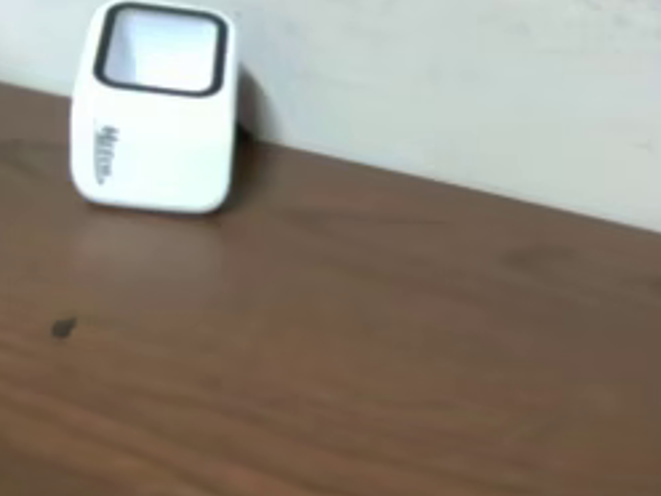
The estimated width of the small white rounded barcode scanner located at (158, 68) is 9 centimeters.
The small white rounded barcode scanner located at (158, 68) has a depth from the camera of 49 centimeters.
